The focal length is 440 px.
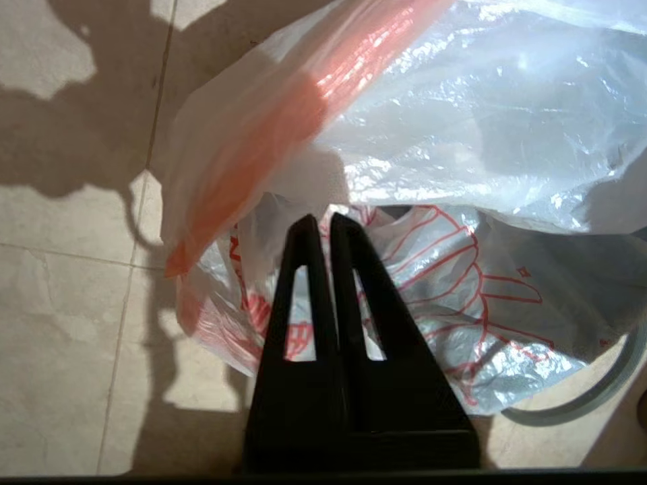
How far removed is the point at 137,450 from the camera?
0.56m

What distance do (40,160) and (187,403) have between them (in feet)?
1.11

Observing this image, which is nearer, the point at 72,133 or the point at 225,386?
the point at 72,133

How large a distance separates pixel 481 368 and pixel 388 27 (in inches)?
7.41

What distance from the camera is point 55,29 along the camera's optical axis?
377 millimetres

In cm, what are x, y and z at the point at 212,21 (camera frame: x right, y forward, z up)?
(-10.6, 40.9, 20.9)

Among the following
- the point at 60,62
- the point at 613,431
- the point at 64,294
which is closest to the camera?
the point at 60,62

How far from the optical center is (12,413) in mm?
492

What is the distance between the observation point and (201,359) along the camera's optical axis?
533 millimetres

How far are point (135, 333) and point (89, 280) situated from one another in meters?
0.08

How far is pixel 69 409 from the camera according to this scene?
51.0 centimetres

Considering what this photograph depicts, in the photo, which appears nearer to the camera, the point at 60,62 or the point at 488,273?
the point at 488,273

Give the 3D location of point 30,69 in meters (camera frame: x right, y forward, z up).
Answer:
(-0.269, 0.381, 0.159)

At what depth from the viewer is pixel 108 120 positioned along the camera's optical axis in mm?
414

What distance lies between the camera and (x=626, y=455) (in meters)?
0.82

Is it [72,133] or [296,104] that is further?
[72,133]

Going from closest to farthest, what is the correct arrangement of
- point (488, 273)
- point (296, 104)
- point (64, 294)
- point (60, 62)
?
point (296, 104) < point (488, 273) < point (60, 62) < point (64, 294)

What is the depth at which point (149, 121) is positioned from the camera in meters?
0.42

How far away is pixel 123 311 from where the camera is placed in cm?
48.6

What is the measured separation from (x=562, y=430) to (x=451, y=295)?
2.159 feet

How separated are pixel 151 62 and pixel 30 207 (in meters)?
0.19

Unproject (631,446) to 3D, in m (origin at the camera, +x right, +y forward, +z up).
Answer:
(0.541, 0.820, -0.362)

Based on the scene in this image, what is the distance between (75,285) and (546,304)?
1.465ft
